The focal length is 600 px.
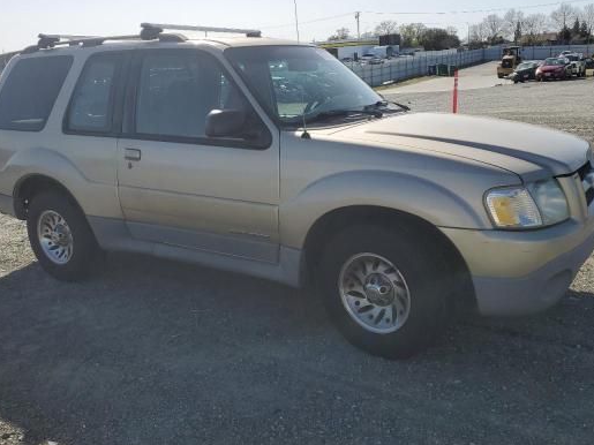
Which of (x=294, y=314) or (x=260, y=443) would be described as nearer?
(x=260, y=443)

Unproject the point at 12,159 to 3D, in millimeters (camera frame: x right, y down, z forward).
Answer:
(-2562, -565, 5391)

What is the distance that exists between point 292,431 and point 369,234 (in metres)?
1.19

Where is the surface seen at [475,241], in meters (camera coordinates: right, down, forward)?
(0.95, 0.10, 3.24)

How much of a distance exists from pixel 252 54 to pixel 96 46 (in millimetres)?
1512

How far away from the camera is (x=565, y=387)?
3363 millimetres

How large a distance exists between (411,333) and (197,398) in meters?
1.29

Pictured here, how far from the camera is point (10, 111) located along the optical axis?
216 inches

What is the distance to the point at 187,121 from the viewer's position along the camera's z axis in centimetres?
434

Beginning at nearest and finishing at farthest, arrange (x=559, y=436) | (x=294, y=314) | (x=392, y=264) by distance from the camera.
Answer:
(x=559, y=436) < (x=392, y=264) < (x=294, y=314)

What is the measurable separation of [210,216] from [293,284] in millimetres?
788

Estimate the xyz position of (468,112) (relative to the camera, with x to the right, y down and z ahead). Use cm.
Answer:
(542, -348, 1912)

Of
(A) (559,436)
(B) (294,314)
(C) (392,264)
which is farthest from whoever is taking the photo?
(B) (294,314)

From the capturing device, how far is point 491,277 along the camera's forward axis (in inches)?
129

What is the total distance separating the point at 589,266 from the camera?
5099 mm

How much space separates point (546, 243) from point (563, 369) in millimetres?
858

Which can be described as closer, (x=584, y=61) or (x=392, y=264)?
(x=392, y=264)

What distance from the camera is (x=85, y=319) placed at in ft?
15.2

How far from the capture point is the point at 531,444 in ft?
9.57

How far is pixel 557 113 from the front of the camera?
16555 millimetres

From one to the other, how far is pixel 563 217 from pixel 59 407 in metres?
3.02

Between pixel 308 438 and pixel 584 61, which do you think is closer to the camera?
pixel 308 438

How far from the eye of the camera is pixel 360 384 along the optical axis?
3.51 meters
